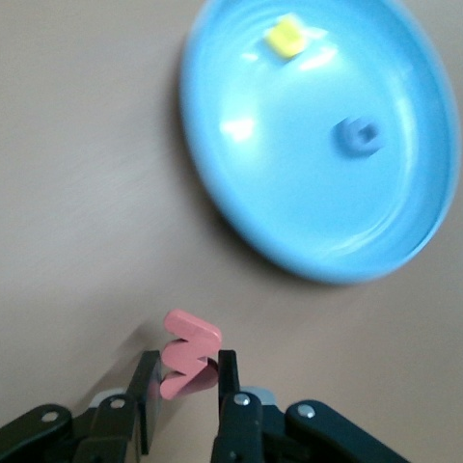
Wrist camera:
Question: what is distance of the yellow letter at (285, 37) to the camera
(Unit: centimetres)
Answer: 23 centimetres

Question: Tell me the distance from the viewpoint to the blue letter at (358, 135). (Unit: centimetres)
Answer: 25 centimetres

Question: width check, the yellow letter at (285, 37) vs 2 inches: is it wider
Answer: nope

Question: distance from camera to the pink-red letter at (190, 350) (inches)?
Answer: 6 inches

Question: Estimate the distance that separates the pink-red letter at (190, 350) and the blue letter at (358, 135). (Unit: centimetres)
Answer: 19 centimetres

